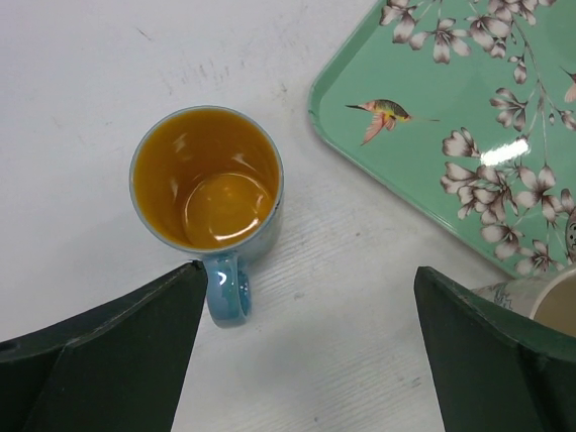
(1) What is the separation between the fingertips and the mug @ column 205, row 168, in cm? Roughly is fine. Use a full sentence.
Solution: The Euclidean distance from the gripper fingertips to the mug @ column 205, row 168 is 18cm.
(2) how far left or right do the fingers have to go to be in line with the green tray @ column 501, row 183
I need it in cm. Roughly is fine. Use a full sentence.
Solution: The off-center distance of the green tray @ column 501, row 183 from the gripper centerline is 16cm right.
(3) Tell me how much farther the gripper must advance to line up with the green tray @ column 501, row 183. I need it in cm. Roughly is fine. Use a full sentence.
Solution: The fingertips would draw level with the green tray @ column 501, row 183 after a forward move of 18cm.
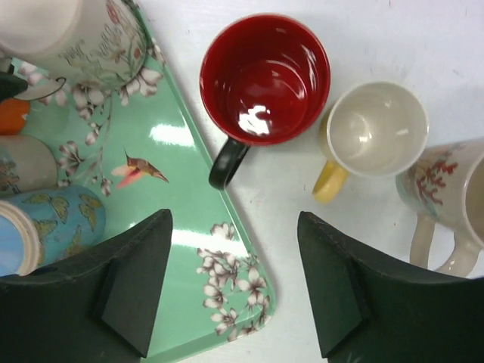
(4) What is the separation between the fingertips and the blue butterfly mug @ column 48, row 224, in cm? Roughly is fine. Use a full sentence.
Solution: The Euclidean distance from the gripper fingertips to the blue butterfly mug @ column 48, row 224 is 22cm.
(5) Tell me how much farther the gripper must advance to line up with the handle @ column 228, row 162. I need it in cm. Roughly is fine. Use a full sentence.
Solution: The fingertips would draw level with the handle @ column 228, row 162 after a forward move of 10cm.
